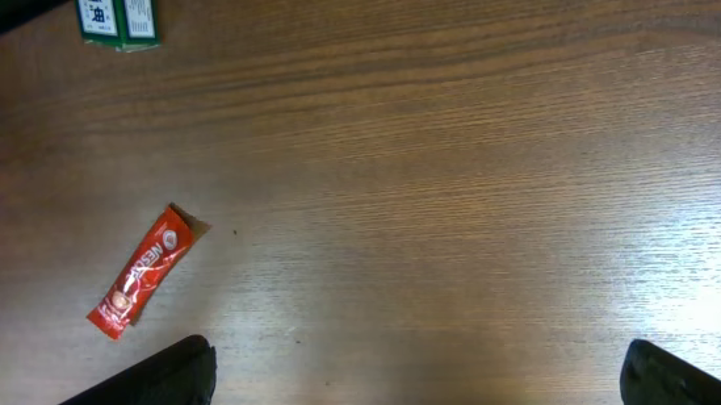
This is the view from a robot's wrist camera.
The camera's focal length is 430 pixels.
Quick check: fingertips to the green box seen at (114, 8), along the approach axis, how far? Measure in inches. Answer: about 7.9 in
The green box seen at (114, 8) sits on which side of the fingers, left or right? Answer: left
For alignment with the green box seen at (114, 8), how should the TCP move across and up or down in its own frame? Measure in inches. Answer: left by 7.1 in, up by 2.9 in
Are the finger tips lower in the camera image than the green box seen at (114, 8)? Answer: yes
